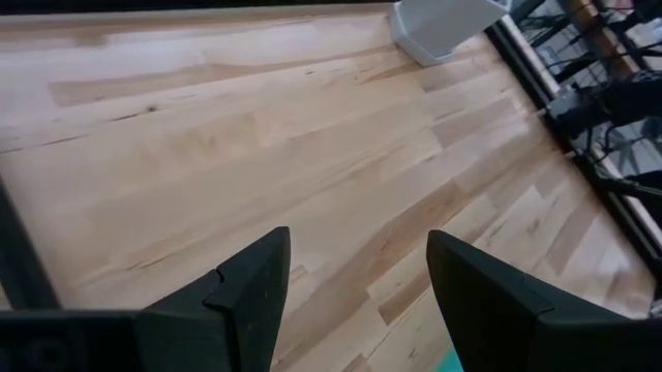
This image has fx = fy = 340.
camera depth of point <163, 117> = 12 inches
more distant: point <511, 30> or point <320, 275> = point <511, 30>
measured depth of point <193, 133> = 13 inches
